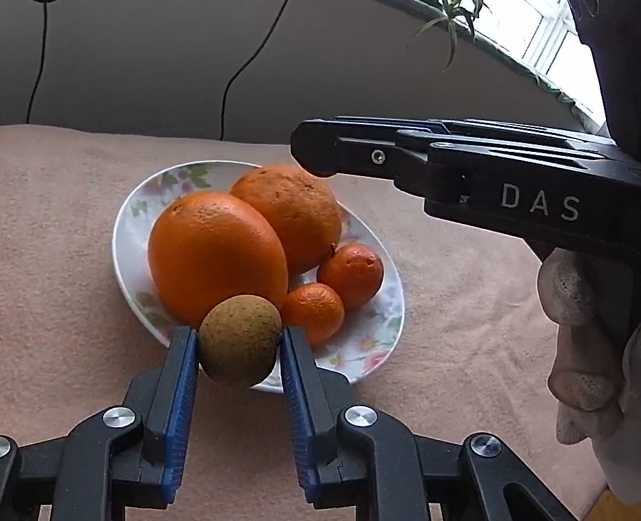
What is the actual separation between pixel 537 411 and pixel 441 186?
0.892ft

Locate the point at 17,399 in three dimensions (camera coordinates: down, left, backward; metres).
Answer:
(0.067, 0.132, -0.142)

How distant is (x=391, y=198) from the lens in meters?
0.42

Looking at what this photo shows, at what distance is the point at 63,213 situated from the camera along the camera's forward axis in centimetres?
22.7

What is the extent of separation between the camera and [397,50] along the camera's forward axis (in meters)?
0.54

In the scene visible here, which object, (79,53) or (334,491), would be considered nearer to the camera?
(334,491)

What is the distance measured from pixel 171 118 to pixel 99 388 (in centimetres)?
38.1

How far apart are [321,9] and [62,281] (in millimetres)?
436

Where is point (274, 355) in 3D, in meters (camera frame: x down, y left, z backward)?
(0.028, 0.013, -0.117)

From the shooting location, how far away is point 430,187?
0.342ft

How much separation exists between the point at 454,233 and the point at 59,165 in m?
0.38

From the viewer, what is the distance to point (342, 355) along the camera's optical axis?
0.22 m

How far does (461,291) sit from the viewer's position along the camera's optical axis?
0.36 metres

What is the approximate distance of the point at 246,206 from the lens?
0.632 feet

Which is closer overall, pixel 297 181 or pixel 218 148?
pixel 297 181

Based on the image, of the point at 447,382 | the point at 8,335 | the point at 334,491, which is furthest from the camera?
the point at 447,382

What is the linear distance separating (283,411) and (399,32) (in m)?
0.53

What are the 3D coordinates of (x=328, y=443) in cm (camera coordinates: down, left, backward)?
(3.6, -0.3, -7.7)

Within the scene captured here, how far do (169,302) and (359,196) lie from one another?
0.26m

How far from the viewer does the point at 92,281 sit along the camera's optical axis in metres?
0.20

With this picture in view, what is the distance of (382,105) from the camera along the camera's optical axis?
0.60 m

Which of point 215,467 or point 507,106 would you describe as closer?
point 215,467

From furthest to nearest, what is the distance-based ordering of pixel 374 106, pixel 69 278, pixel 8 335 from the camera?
pixel 374 106, pixel 69 278, pixel 8 335
